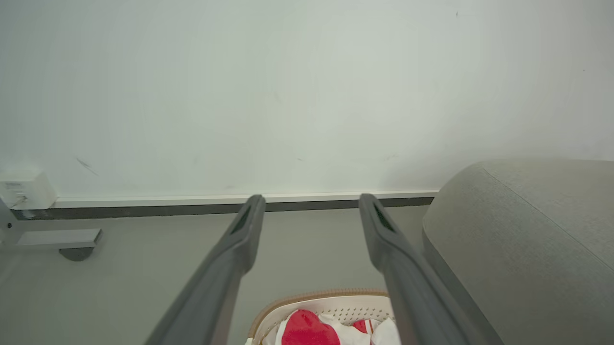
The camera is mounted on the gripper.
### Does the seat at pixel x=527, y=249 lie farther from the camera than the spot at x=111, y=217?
No.

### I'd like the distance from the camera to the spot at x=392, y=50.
21.8 inches.

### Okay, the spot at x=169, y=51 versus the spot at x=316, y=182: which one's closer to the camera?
The spot at x=169, y=51.

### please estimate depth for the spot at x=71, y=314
17.6 inches.

